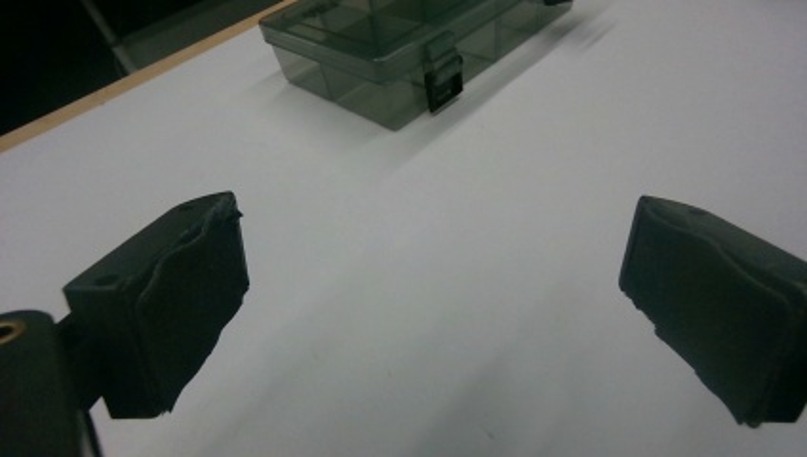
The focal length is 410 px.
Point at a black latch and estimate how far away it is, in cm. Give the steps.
Position in the image: (444, 59)
Edges: (443, 35), (443, 105)
Span in pixels = 105 - 35 = 70 px
Real span: about 3.9 cm
Distance = focal length * real span / span in pixels = 410 * 3.9 / 70 = 22.8 cm
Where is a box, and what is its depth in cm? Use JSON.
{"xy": [385, 56], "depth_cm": 21.6}
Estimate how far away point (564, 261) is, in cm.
16.4
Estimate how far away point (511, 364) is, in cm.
13.9
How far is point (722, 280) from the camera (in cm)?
6.9
